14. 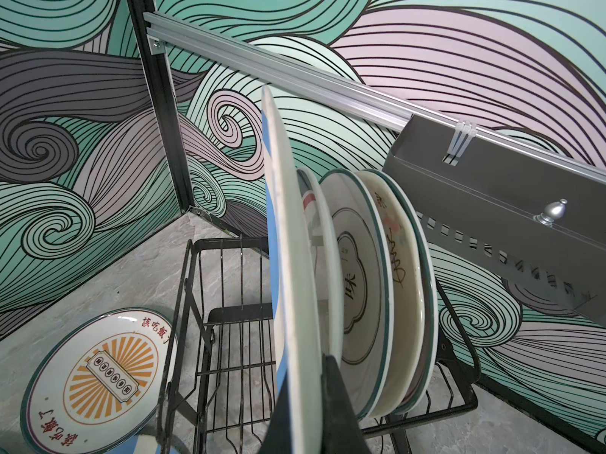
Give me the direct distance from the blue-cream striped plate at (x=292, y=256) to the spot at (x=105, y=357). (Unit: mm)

522 millimetres

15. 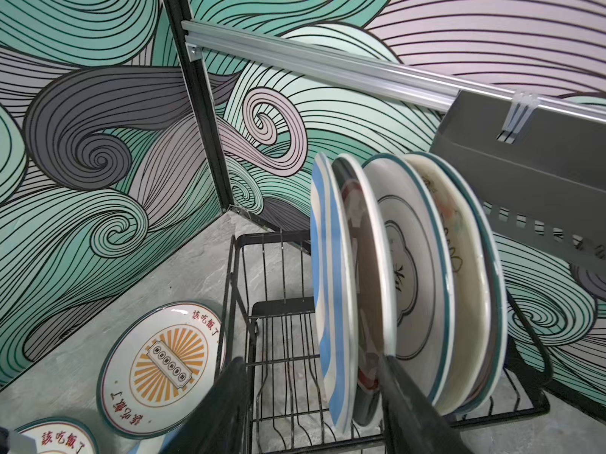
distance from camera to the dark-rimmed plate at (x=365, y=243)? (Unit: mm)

145 millimetres

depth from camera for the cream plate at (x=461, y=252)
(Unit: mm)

144 millimetres

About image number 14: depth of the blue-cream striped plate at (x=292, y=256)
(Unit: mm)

74 millimetres

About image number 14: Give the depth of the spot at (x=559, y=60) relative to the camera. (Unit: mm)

241 millimetres

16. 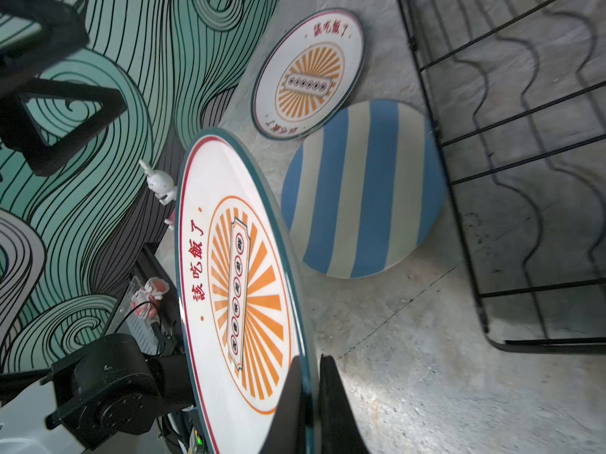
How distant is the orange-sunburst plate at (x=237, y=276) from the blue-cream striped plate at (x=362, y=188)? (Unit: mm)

179 millimetres

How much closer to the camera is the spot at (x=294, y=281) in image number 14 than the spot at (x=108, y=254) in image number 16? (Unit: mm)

452 millimetres

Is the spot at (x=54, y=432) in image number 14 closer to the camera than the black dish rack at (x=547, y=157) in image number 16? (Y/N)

N

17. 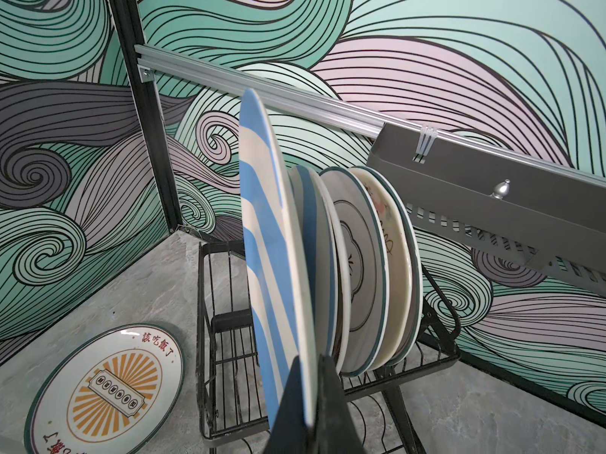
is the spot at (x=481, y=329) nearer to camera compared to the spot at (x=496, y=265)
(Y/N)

N

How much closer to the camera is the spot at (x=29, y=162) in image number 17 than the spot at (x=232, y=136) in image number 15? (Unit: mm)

174 millimetres

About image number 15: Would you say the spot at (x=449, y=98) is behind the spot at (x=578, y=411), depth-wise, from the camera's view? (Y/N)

N

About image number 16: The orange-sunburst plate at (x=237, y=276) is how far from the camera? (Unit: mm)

168 millimetres

